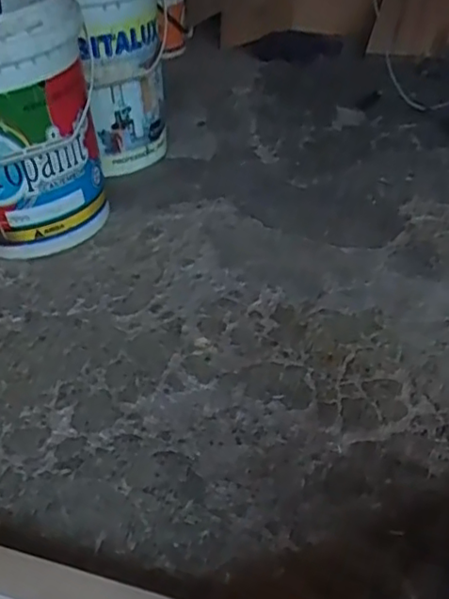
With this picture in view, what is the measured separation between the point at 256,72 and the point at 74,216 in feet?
2.736

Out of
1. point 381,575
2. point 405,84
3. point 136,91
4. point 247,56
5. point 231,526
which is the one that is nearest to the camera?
point 381,575

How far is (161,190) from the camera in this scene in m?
1.255

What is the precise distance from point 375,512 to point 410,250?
532 mm

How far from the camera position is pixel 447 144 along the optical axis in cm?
133.8

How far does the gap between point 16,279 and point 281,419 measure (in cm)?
53.9

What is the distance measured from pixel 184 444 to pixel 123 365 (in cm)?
16.6

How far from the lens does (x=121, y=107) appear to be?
124.4cm

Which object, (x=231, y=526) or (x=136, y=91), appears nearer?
(x=231, y=526)

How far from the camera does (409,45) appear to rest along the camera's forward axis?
1.673 metres

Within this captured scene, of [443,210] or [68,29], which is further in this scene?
[443,210]

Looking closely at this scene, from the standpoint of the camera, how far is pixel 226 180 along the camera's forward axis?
50.04 inches

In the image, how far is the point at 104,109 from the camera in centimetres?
122.1

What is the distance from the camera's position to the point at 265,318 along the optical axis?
93.1 centimetres

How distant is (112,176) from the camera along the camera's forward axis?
1253mm

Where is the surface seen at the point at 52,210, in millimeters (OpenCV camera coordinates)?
(-286, -142, 1057)

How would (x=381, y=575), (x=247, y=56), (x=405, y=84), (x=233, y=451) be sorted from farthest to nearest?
1. (x=247, y=56)
2. (x=405, y=84)
3. (x=233, y=451)
4. (x=381, y=575)

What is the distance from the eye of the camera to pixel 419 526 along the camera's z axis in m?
0.634

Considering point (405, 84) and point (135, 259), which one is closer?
point (135, 259)

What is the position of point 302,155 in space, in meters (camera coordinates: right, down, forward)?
(0.162, -0.290, 1.335)

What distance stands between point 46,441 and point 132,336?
0.212 meters

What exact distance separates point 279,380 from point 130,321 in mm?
259

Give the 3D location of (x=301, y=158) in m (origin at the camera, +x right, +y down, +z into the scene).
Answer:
(0.159, -0.282, 1.325)
